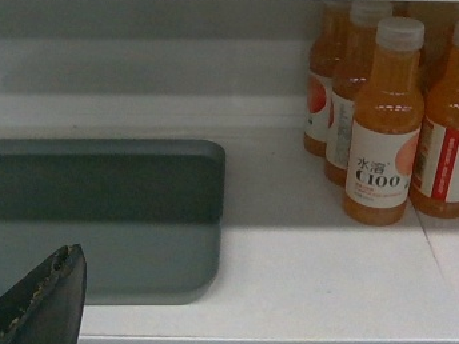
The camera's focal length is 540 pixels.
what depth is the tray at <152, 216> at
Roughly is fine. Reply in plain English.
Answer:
Roughly 525 millimetres.
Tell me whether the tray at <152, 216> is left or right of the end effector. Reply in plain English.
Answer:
Should be left.
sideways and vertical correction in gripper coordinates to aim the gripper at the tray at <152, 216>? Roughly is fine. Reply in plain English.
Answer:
Move the gripper 112 millimetres to the left and 259 millimetres down.
